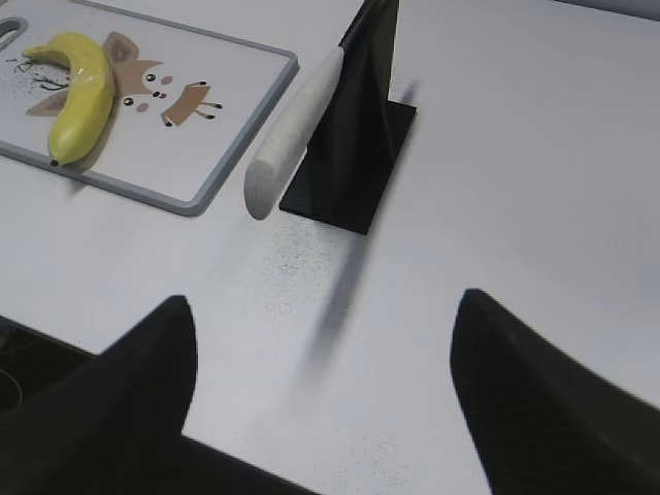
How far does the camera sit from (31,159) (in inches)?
17.53

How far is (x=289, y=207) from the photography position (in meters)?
0.413

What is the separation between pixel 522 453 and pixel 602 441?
2.5 cm

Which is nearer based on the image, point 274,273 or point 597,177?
point 274,273

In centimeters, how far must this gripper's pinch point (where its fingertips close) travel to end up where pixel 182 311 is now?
3.4

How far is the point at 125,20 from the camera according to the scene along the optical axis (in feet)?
1.830

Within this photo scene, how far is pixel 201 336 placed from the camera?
35.5 centimetres

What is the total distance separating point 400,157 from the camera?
447mm

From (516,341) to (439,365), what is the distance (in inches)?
10.28

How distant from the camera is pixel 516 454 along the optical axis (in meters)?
0.088

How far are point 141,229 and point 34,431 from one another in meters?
0.358

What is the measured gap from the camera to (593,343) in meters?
0.349

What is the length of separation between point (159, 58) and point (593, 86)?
43.2 cm

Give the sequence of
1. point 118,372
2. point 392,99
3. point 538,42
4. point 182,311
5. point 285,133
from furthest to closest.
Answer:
point 538,42 → point 392,99 → point 285,133 → point 182,311 → point 118,372

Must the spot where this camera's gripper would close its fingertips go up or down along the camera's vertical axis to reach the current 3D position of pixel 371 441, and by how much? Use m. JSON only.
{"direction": "down", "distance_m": 0.107}

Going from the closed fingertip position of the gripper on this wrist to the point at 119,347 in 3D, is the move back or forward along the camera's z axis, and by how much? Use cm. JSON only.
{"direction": "back", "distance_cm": 2.8}

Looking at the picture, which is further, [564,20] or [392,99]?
[564,20]

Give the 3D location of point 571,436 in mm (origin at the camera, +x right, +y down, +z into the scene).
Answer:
(32, 28, 69)

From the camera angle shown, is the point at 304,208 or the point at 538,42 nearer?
the point at 304,208

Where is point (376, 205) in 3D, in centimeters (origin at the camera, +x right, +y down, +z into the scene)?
(3.7, -1.9, 41.4)

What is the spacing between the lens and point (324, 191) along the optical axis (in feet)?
1.232

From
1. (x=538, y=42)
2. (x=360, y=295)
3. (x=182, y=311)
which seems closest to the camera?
(x=182, y=311)

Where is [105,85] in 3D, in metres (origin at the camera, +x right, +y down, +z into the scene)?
(-0.204, -0.129, 0.459)

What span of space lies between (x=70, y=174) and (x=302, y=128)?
261 mm

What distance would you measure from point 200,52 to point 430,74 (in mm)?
236

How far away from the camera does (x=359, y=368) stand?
1.117ft

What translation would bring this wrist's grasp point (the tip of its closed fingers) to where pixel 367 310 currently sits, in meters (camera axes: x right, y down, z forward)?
(0.027, 0.034, 0.243)
